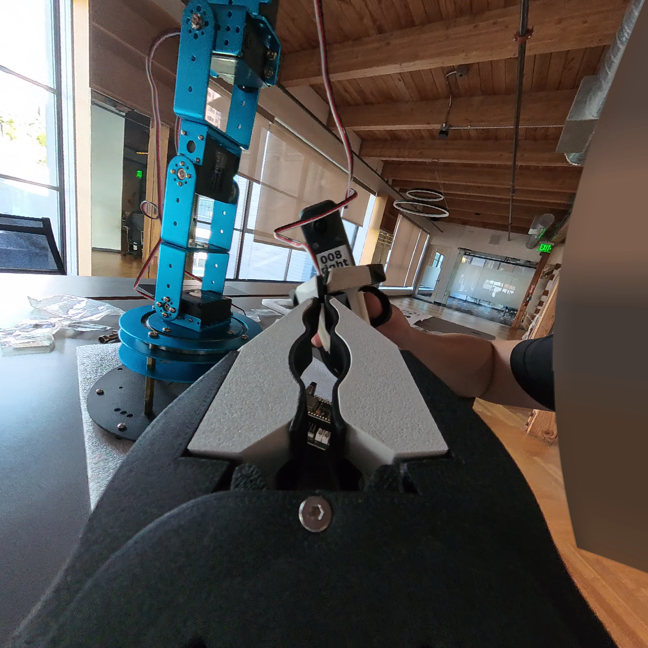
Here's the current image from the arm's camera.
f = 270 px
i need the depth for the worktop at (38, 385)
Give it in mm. Roughly 244 mm.
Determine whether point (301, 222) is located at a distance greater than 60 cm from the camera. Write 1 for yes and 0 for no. 0
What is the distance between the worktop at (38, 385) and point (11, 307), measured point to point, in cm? approx 22.8 cm
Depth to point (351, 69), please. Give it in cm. It's roughly 306.1 cm from the lens.
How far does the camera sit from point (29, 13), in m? It's roughly 2.135 m from the lens.
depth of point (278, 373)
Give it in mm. Around 87 mm.
